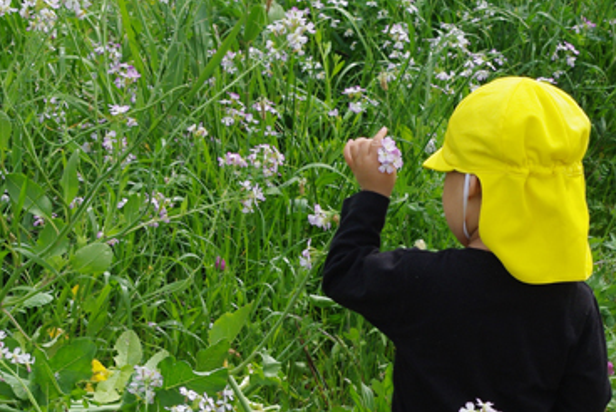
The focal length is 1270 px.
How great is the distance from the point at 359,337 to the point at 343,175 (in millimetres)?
449

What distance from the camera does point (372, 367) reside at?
317 centimetres

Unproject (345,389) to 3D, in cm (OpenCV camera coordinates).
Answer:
(10, 46, 318)

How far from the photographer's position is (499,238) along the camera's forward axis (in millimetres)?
2129

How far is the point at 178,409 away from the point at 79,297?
68 centimetres

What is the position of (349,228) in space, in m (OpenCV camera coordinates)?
(0.08, 0.04, 2.30)

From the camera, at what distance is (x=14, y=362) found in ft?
8.20

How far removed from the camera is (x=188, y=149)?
3.31 metres

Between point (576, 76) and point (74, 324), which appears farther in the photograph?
point (576, 76)

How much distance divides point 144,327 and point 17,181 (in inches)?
20.1

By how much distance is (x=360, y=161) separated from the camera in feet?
7.59

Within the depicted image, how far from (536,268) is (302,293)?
1.09 m

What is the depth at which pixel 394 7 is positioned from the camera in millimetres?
3905

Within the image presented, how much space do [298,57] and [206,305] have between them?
0.91 meters

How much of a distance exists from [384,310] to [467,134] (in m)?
0.34

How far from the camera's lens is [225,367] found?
8.68ft

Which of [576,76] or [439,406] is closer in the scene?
[439,406]

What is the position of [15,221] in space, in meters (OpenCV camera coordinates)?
(-0.61, 0.03, 2.73)

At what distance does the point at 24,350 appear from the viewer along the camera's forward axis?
253 cm

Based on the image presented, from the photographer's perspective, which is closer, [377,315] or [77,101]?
[377,315]

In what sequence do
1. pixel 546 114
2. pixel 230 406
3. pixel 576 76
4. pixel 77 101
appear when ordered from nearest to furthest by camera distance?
pixel 546 114 < pixel 230 406 < pixel 77 101 < pixel 576 76

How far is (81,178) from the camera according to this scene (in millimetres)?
3073

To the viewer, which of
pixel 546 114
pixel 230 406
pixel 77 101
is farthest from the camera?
pixel 77 101
